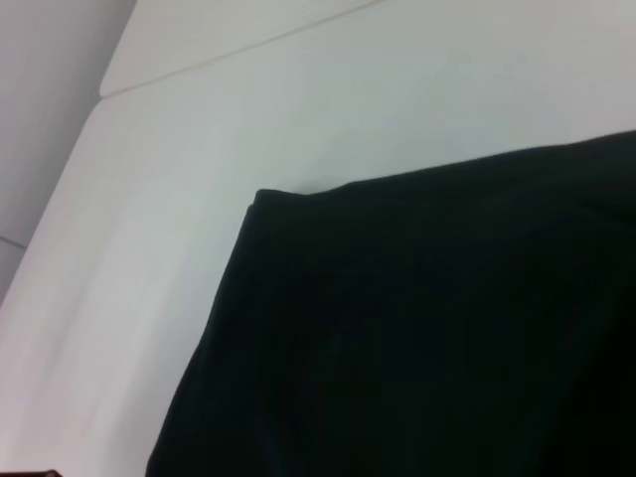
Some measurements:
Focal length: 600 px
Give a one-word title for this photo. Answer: Cloth
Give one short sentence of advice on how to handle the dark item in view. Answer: Pinch the fabric gently by an edge or corner and lift it slowly so it doesn't bunch up.
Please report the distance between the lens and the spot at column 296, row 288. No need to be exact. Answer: 13 inches.
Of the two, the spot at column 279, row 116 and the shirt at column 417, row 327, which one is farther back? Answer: The spot at column 279, row 116.
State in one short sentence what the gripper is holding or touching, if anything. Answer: No object can be seen held in the gripper.
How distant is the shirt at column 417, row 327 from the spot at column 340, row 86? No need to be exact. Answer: 8 inches.
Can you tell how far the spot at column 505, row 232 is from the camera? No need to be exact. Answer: 10 inches.
